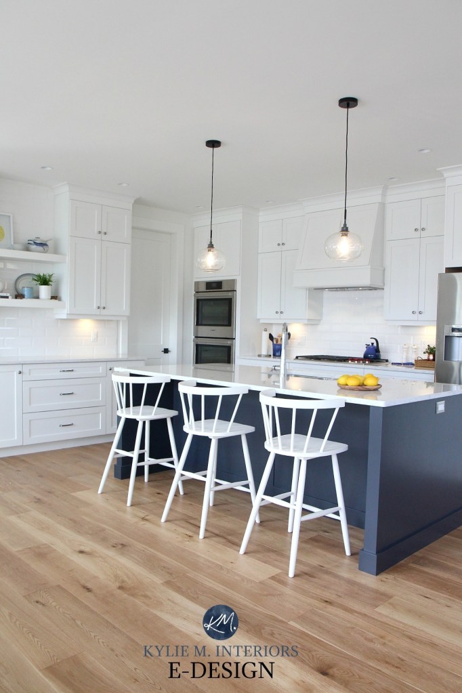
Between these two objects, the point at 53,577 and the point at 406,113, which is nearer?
the point at 53,577

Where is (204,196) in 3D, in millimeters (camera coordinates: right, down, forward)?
(-277, -1599, 5910)

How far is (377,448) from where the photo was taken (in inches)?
110

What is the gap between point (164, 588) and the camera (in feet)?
8.41

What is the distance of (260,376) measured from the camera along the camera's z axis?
3.90 m

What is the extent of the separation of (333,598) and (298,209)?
4.54 metres

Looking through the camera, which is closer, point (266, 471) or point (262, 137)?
point (266, 471)

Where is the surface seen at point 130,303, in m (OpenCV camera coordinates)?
(-1.16, -0.49, 6.39)

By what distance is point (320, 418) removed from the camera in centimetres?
352

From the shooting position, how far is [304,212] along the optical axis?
19.9 feet

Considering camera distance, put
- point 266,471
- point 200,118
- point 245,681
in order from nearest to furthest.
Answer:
point 245,681 < point 266,471 < point 200,118

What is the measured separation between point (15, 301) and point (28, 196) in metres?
1.14

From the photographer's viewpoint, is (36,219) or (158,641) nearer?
(158,641)

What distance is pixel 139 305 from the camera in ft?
21.9

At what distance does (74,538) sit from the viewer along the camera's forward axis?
10.3 ft

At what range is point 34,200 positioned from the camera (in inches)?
222

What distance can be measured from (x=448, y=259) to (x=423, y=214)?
0.69 metres

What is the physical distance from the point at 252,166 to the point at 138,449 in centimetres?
258

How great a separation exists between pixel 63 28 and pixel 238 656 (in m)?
2.85

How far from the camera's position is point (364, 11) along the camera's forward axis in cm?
244

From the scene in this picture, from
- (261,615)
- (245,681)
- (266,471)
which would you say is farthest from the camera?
(266,471)

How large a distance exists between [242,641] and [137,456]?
6.60 ft

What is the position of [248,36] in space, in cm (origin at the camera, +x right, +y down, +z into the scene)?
(9, -148, 266)
